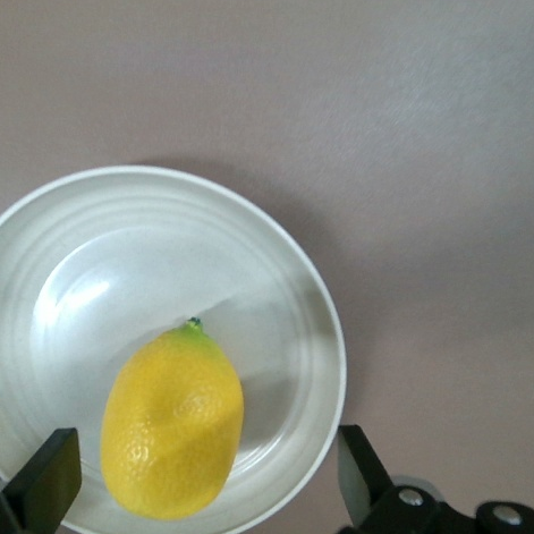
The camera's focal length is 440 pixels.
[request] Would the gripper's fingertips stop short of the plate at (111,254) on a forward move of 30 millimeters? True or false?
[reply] True
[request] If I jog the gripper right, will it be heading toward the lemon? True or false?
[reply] False
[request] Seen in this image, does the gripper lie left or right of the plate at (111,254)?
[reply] Right
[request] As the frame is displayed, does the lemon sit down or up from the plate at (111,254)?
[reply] Down
